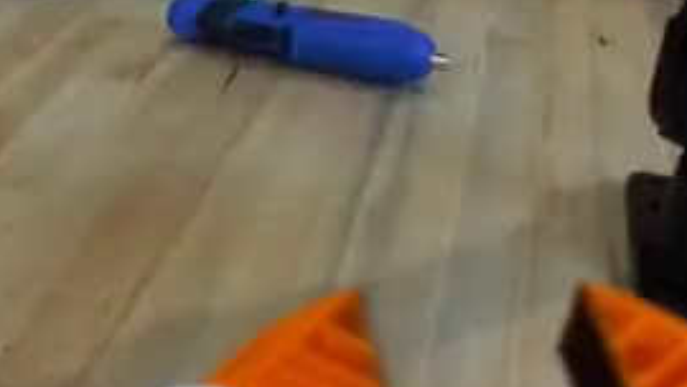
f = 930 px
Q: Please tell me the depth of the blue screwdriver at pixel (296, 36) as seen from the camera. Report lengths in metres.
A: Its depth is about 0.69 m.
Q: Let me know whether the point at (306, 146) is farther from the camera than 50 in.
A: no
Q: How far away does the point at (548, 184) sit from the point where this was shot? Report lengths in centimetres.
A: The camera is 60 cm from the point at (548, 184).
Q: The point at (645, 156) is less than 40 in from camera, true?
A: yes
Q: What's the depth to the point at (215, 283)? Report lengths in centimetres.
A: The camera is 47 cm from the point at (215, 283).
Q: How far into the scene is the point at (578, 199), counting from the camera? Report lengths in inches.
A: The depth is 23 in.
